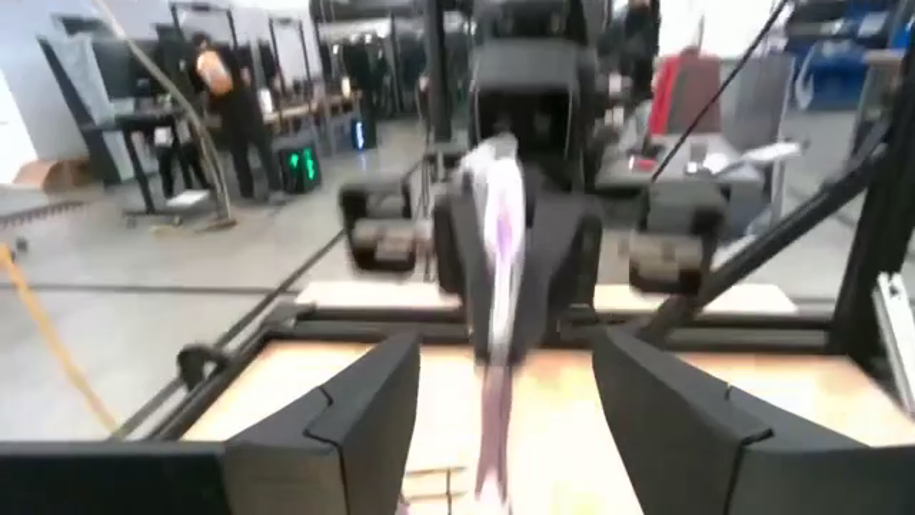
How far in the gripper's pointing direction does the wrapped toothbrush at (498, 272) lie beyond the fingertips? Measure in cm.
5.7 centimeters.

